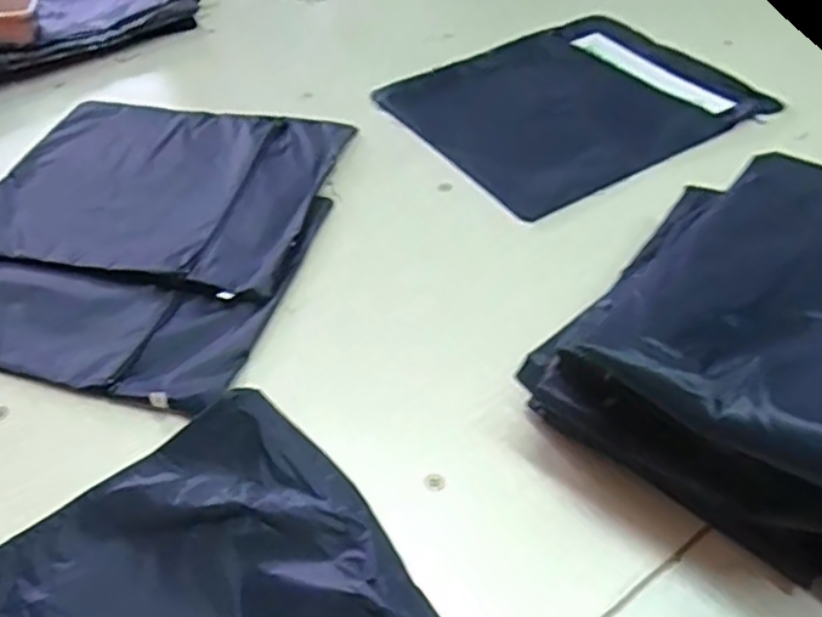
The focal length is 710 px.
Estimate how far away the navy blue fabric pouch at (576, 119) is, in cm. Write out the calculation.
Edge pixels: (374, 93), (781, 108)
True size: about 45.2 cm
Apparent size = sqrt((781 - 374)^2 + (108 - 93)^2) = 407 px
Distance = focal length * true size / apparent size = 710 * 45.2 / 407 = 78.9 cm
